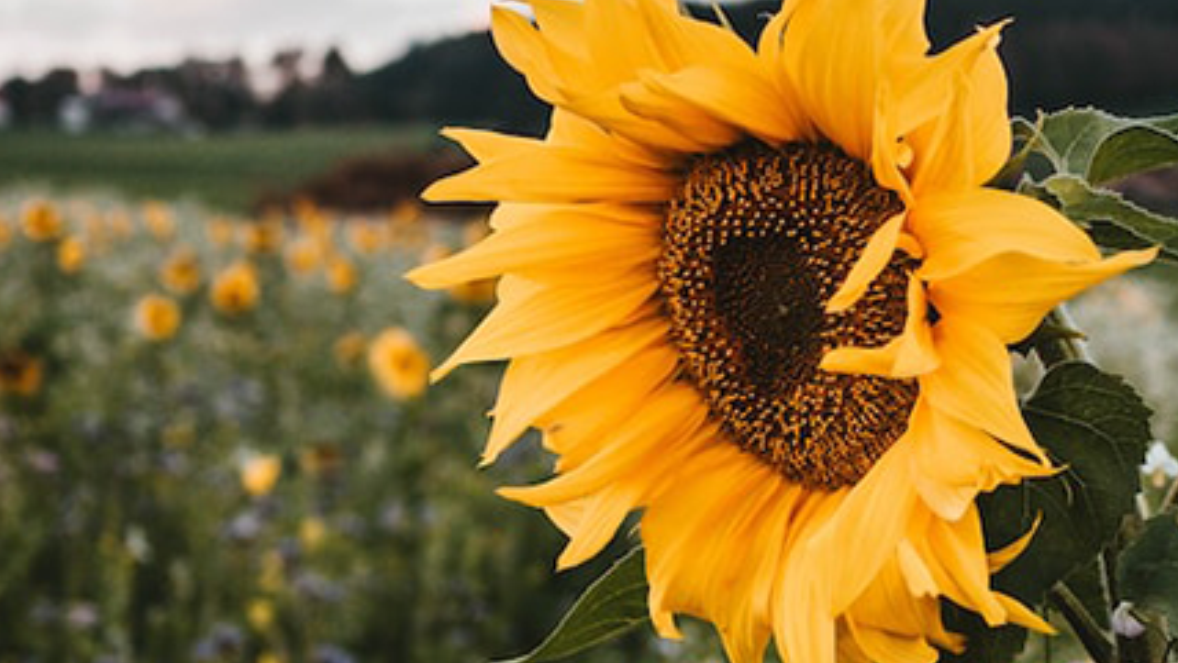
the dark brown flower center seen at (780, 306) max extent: 3.9 in
